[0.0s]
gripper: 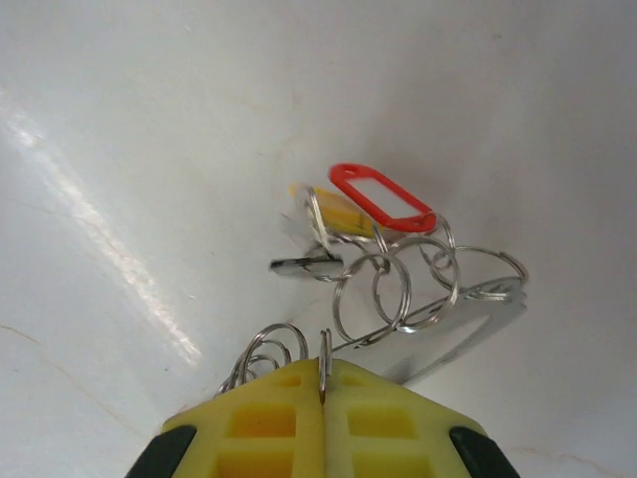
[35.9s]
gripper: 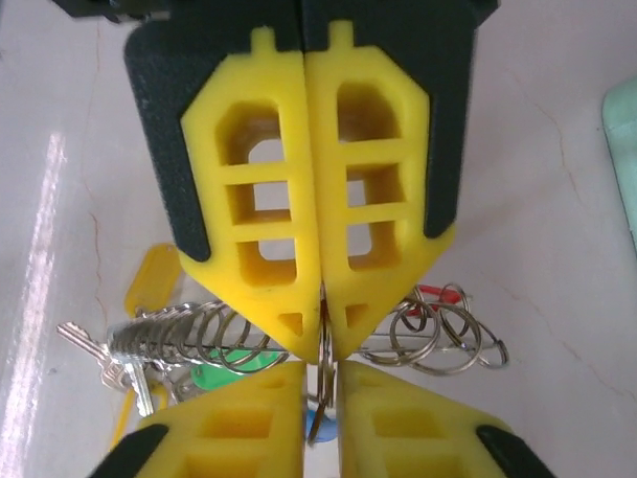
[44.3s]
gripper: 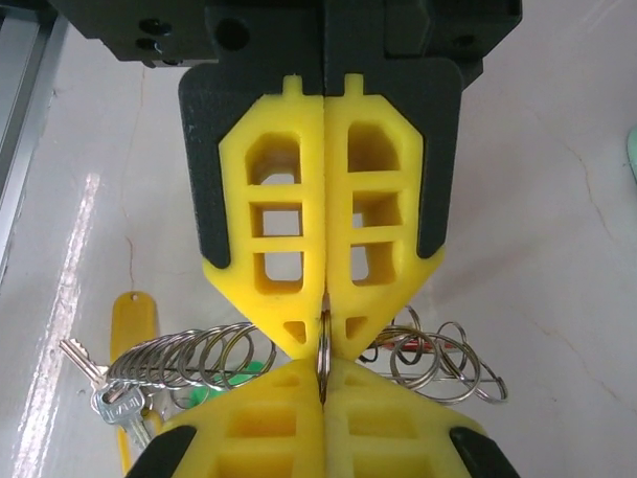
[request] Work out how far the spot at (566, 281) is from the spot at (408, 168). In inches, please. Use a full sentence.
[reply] From the spot at (566, 281) to the spot at (408, 168) it is 11.1 inches.
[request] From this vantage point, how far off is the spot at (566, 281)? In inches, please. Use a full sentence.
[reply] Seen from the camera, the spot at (566, 281) lies at a depth of 12.1 inches.
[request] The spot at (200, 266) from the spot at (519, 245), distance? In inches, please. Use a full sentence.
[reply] The spot at (519, 245) lies at a distance from the spot at (200, 266) of about 9.0 inches.
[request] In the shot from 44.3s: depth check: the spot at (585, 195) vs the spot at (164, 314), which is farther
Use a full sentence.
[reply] Comparing the spot at (164, 314) and the spot at (585, 195), the more distant object is the spot at (585, 195).
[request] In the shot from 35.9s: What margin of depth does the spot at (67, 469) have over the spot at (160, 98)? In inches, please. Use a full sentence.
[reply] The distance from the camera to the spot at (67, 469) exceeds that to the spot at (160, 98) by 5.8 inches.
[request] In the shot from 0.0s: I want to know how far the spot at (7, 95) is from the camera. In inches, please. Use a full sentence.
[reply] The depth of the spot at (7, 95) is 6.7 inches.
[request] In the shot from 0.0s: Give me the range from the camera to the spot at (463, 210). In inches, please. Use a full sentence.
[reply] The range from the camera to the spot at (463, 210) is 8.1 inches.
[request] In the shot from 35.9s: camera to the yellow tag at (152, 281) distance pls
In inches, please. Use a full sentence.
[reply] The depth of the yellow tag at (152, 281) is 9.3 inches.
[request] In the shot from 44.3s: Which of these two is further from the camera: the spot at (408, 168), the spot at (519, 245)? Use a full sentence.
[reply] Between the spot at (408, 168) and the spot at (519, 245), the greater distance from the camera belongs to the spot at (519, 245).
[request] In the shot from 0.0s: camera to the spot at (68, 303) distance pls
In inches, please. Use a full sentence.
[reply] The spot at (68, 303) lies at roughly 7.6 inches from the camera.
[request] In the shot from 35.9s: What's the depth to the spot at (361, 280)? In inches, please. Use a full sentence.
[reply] Relative to the camera, the spot at (361, 280) sits at a depth of 3.1 inches.
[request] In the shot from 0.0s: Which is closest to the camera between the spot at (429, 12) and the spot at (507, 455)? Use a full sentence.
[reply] Comparing how far the spot at (429, 12) and the spot at (507, 455) are from the camera, the nearer is the spot at (429, 12).
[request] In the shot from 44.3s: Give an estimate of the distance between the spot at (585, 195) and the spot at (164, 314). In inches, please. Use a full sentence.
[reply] Going straight from the spot at (585, 195) to the spot at (164, 314) covers 13.1 inches.
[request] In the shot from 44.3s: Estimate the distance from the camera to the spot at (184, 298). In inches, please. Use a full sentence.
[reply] The spot at (184, 298) sits 9.6 inches from the camera.
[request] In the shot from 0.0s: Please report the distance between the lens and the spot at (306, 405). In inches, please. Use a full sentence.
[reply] The camera sees the spot at (306, 405) at a depth of 2.8 inches.
